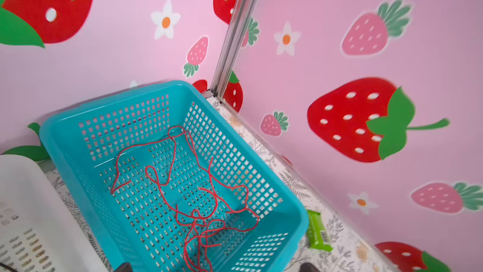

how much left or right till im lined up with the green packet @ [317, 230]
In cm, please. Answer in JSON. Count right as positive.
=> {"right_cm": 20.2}
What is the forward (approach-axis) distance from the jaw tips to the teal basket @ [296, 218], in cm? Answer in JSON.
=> {"estimate_cm": 18.2}
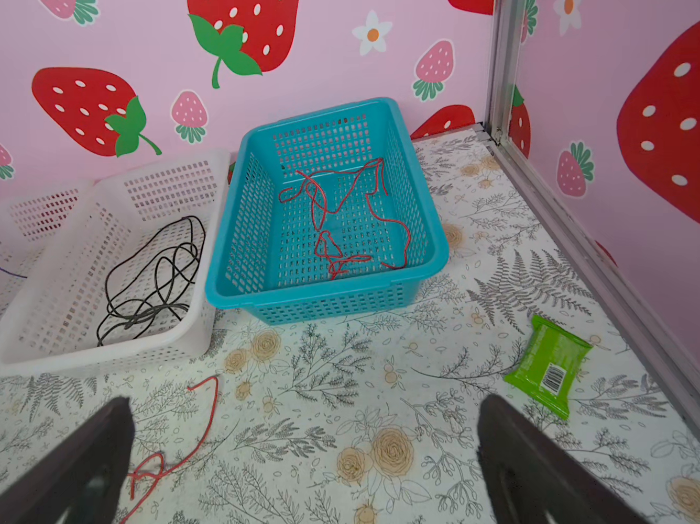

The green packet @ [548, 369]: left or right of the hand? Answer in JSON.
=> {"estimate": "right"}
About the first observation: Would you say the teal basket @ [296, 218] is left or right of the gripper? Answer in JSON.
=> {"estimate": "right"}
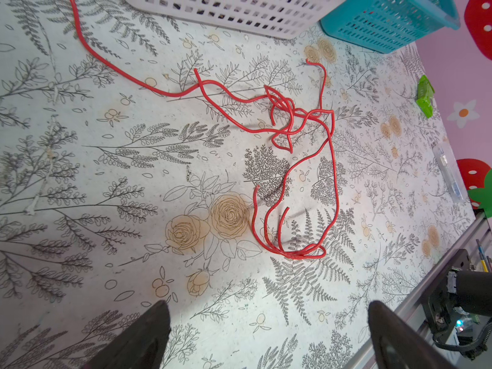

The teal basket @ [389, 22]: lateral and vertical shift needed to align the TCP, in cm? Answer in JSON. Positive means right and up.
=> {"right_cm": 17.2, "up_cm": 15.7}
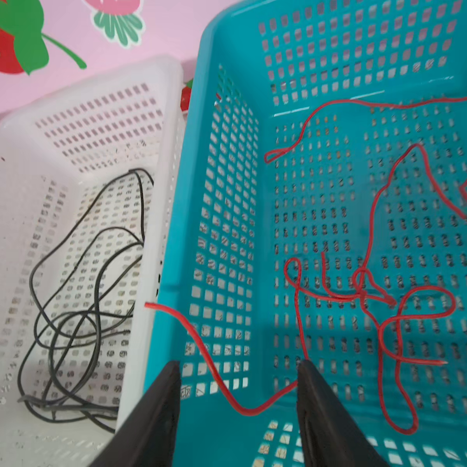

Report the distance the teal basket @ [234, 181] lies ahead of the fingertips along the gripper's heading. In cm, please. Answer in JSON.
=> {"estimate_cm": 16.2}
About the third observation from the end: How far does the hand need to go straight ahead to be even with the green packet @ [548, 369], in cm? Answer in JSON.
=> {"estimate_cm": 18.1}
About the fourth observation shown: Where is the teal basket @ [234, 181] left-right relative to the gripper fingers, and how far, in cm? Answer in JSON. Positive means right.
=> {"right_cm": -0.6}
